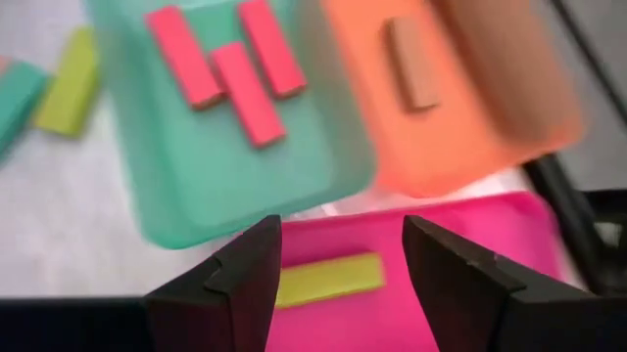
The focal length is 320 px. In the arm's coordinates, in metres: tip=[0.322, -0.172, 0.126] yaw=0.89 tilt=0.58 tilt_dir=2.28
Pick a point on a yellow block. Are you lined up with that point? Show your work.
Yellow block: at (336, 278)
Going straight down, the gripper lands at: (305, 237)
Offset right in the picture ≈ 0.019 m
Offset up in the picture ≈ -0.026 m
Picture right, in the arm's axes = (cos(yaw), sin(yaw)) = (cos(0.89), sin(0.89)) = (0.629, 0.777)
Picture up, in the arm's axes = (-sin(yaw), cos(yaw)) = (-0.777, 0.629)
Move = offset right × picture right + offset up × picture up = 0.019 × (0.629, 0.777) + (-0.026) × (-0.777, 0.629) = (0.032, -0.002) m
New position = tip + move = (0.322, -0.172) + (0.032, -0.002) = (0.354, -0.174) m
Distance to move = √(0.032² + (-0.002)²) = 0.032 m
Lined up (within 0.02 m)? 0.032 ≥ 0.02, so no
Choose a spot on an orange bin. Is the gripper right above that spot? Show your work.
Orange bin: at (443, 145)
Going straight down, the gripper lands at: (305, 237)
Offset right in the picture ≈ 0.109 m
Offset up in the picture ≈ 0.073 m
Picture right, in the arm's axes = (cos(yaw), sin(yaw)) = (cos(0.89), sin(0.89)) = (0.629, 0.777)
Picture up, in the arm's axes = (-sin(yaw), cos(yaw)) = (-0.777, 0.629)
Move = offset right × picture right + offset up × picture up = 0.109 × (0.629, 0.777) + 0.073 × (-0.777, 0.629) = (0.012, 0.131) m
New position = tip + move = (0.322, -0.172) + (0.012, 0.131) = (0.334, -0.041) m
Distance to move = √(0.012² + 0.131²) = 0.132 m
Lined up (within 0.02 m)? 0.132 ≥ 0.02, so no
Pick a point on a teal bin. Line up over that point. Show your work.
Teal bin: at (210, 182)
Going straight down, the gripper lands at: (305, 237)
Offset right in the picture ≈ -0.069 m
Offset up in the picture ≈ 0.038 m
Picture right, in the arm's axes = (cos(yaw), sin(yaw)) = (cos(0.89), sin(0.89)) = (0.629, 0.777)
Picture up, in the arm's axes = (-sin(yaw), cos(yaw)) = (-0.777, 0.629)
Move = offset right × picture right + offset up × picture up = -0.069 × (0.629, 0.777) + 0.038 × (-0.777, 0.629) = (-0.073, -0.030) m
New position = tip + move = (0.322, -0.172) + (-0.073, -0.030) = (0.249, -0.202) m
Distance to move = √((-0.073)² + (-0.030)²) = 0.079 m
Lined up already (within 0.02 m)? 0.079 ≥ 0.02, so no
